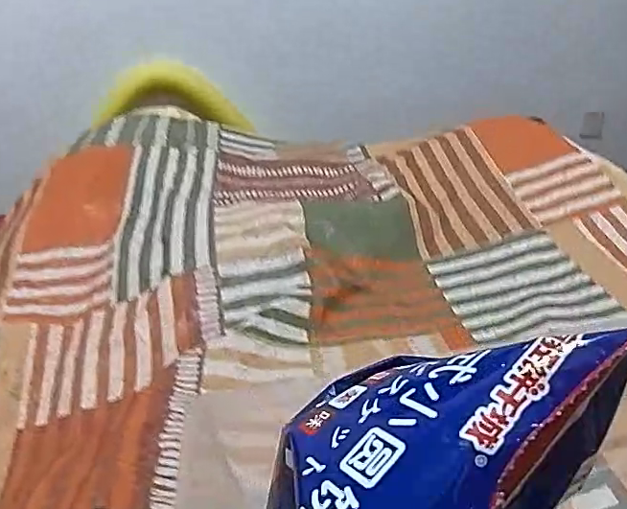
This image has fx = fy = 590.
pixel 46,218 to the blue biscuit bag near 419,489 dist (centimeters) ... 61.2
pixel 113,186 to pixel 438,187 dist (centimeters) ... 36.3
pixel 222,139 to pixel 331,125 dist (centimeters) ... 81.5
